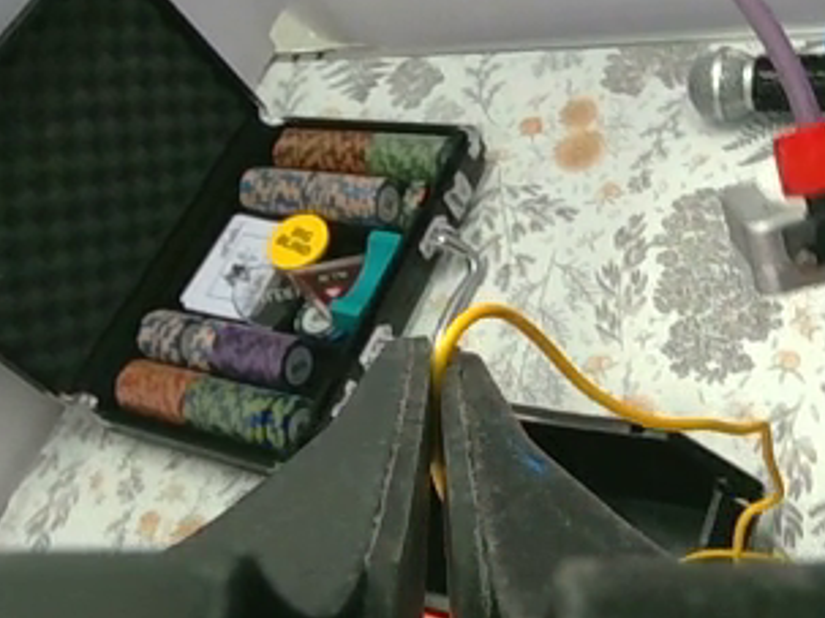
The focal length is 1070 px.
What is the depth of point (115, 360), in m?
0.799
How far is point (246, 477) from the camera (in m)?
0.729
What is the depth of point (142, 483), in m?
0.763
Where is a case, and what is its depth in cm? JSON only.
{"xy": [53, 205], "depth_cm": 78.1}
